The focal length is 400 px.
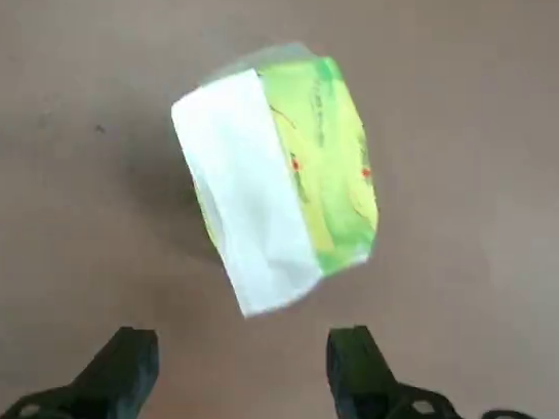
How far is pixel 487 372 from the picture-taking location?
0.374 meters

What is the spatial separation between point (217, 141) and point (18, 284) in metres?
0.175

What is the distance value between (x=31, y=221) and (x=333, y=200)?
199mm

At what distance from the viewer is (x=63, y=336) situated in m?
0.280

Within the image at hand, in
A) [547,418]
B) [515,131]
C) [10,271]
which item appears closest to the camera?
[10,271]

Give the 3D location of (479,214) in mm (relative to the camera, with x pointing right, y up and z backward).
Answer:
(165, -4, -329)

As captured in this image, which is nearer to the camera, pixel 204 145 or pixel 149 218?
pixel 204 145

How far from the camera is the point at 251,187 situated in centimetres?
22.6

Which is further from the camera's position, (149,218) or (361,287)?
(361,287)

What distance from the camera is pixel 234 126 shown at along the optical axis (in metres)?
0.217

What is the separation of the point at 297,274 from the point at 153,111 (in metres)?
0.140

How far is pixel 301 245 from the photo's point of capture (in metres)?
0.236

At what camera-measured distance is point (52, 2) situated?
230 millimetres

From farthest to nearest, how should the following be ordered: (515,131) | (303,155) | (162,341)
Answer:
(515,131) → (162,341) → (303,155)

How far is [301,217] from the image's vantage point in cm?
23.9

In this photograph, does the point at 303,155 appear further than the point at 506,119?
No

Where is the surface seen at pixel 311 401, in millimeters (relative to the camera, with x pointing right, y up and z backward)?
(27, -165, -339)

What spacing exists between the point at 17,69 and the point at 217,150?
0.445 feet

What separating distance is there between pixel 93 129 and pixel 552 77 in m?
0.342

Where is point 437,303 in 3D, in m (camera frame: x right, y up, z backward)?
(0.136, -0.081, -0.343)

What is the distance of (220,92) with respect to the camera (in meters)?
0.210

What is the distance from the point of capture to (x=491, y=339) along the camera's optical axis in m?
0.365

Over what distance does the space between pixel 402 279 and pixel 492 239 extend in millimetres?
86
